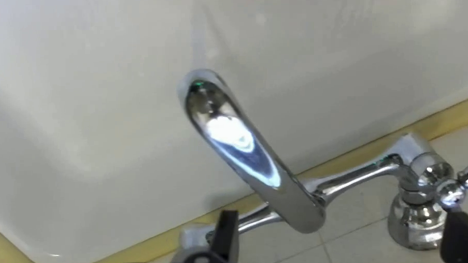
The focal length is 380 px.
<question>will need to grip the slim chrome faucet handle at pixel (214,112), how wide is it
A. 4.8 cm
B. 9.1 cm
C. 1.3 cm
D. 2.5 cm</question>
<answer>D</answer>
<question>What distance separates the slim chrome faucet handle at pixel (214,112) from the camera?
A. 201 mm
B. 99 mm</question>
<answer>A</answer>
